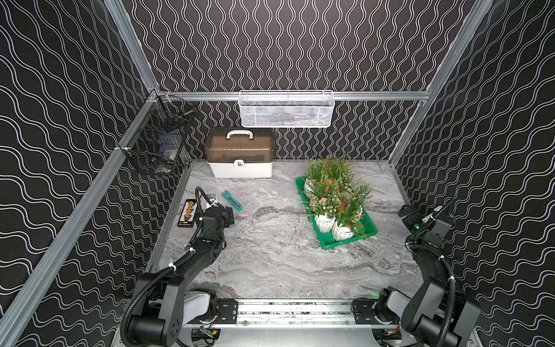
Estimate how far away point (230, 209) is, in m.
0.839
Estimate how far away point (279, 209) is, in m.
1.027
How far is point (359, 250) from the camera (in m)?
0.904
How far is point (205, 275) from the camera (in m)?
0.841
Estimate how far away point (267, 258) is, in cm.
88.1
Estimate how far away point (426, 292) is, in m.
0.434
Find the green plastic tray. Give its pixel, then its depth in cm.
(366, 227), 95.0 cm
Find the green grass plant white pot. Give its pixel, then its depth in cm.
(317, 172), 100.5 cm
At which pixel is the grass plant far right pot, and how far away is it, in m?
(347, 223), 0.885 m
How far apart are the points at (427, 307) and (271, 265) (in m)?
0.552
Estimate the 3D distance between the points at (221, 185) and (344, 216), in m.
0.629
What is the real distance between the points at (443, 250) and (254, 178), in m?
0.824
